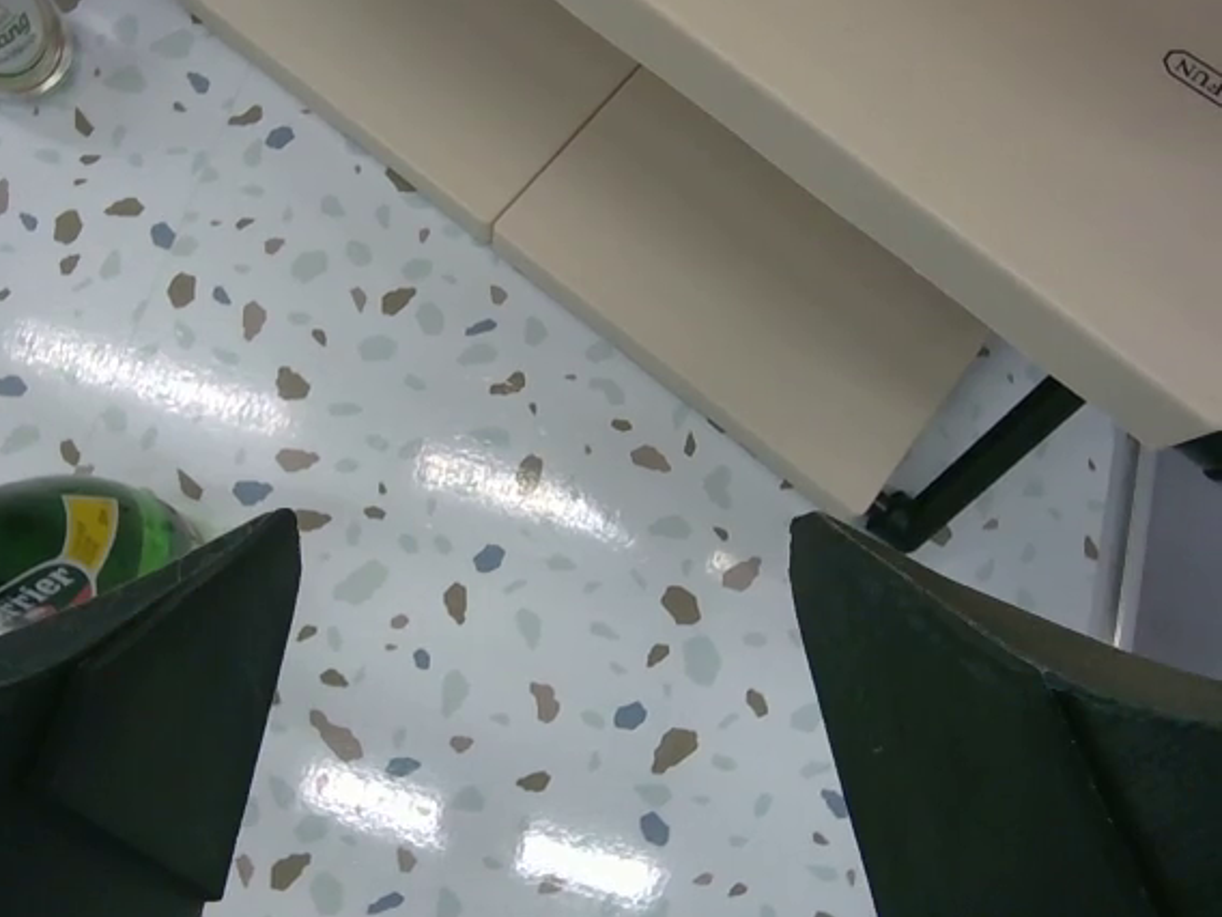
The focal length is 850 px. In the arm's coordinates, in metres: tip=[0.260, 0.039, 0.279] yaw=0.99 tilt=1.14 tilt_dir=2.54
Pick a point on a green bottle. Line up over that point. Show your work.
Green bottle: at (24, 552)
Where the gripper would land: (524, 609)
Error right in the picture ~ -0.163 m
Error up in the picture ~ 0.010 m
Picture right, in the arm's axes = (cos(yaw), sin(yaw)) = (cos(0.99), sin(0.99)) = (0.549, 0.836)
Picture up, in the arm's axes = (-sin(yaw), cos(yaw)) = (-0.836, 0.549)
Move = error right * picture right + error up * picture up = -0.163 * (0.549, 0.836) + 0.010 * (-0.836, 0.549) = (-0.098, -0.131) m
New position = tip + move = (0.260, 0.039) + (-0.098, -0.131) = (0.162, -0.092) m
Distance to move = sqrt((-0.098)**2 + (-0.131)**2) = 0.164 m
Lined up already (within 0.02 m)? 0.164 >= 0.02, so no
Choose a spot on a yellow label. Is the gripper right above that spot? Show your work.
Yellow label: at (91, 515)
Where the gripper would land: (524, 609)
Error right in the picture ~ -0.156 m
Error up in the picture ~ 0.027 m
Picture right, in the arm's axes = (cos(yaw), sin(yaw)) = (cos(0.99), sin(0.99)) = (0.549, 0.836)
Picture up, in the arm's axes = (-sin(yaw), cos(yaw)) = (-0.836, 0.549)
Move = error right * picture right + error up * picture up = -0.156 * (0.549, 0.836) + 0.027 * (-0.836, 0.549) = (-0.108, -0.116) m
New position = tip + move = (0.260, 0.039) + (-0.108, -0.116) = (0.152, -0.077) m
Distance to move = sqrt((-0.108)**2 + (-0.116)**2) = 0.158 m
Lined up (within 0.02 m)? 0.158 >= 0.02, so no
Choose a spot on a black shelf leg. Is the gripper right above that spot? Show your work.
Black shelf leg: at (904, 519)
Where the gripper would land: (524, 609)
Error right in the picture ~ 0.183 m
Error up in the picture ~ 0.041 m
Picture right, in the arm's axes = (cos(yaw), sin(yaw)) = (cos(0.99), sin(0.99)) = (0.549, 0.836)
Picture up, in the arm's axes = (-sin(yaw), cos(yaw)) = (-0.836, 0.549)
Move = error right * picture right + error up * picture up = 0.183 * (0.549, 0.836) + 0.041 * (-0.836, 0.549) = (0.066, 0.175) m
New position = tip + move = (0.260, 0.039) + (0.066, 0.175) = (0.326, 0.214) m
Distance to move = sqrt(0.066**2 + 0.175**2) = 0.187 m
Lined up (within 0.02 m)? 0.187 >= 0.02, so no
